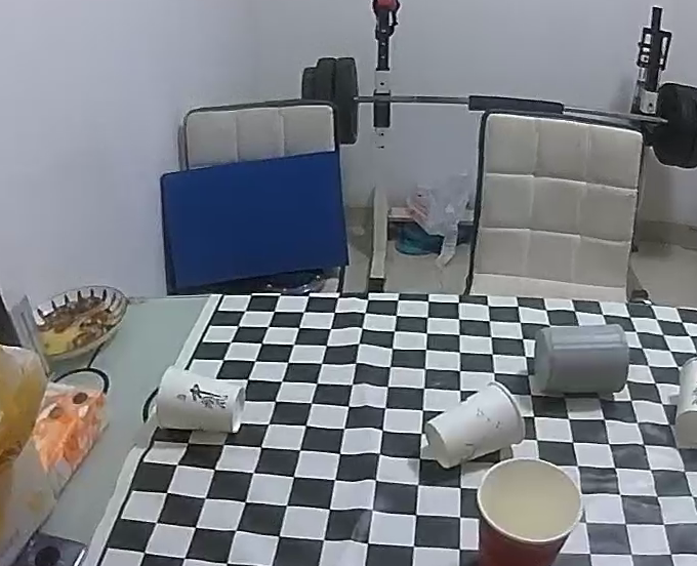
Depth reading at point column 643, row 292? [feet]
7.4 feet
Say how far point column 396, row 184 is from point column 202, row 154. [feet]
3.7 feet
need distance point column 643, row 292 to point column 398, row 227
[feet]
3.4 feet
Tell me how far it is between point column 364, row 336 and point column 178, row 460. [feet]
1.0 feet
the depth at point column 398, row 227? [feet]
8.6 feet
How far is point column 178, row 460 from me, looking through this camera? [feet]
2.2 feet
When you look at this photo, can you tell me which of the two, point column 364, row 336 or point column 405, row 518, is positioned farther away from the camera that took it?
point column 364, row 336
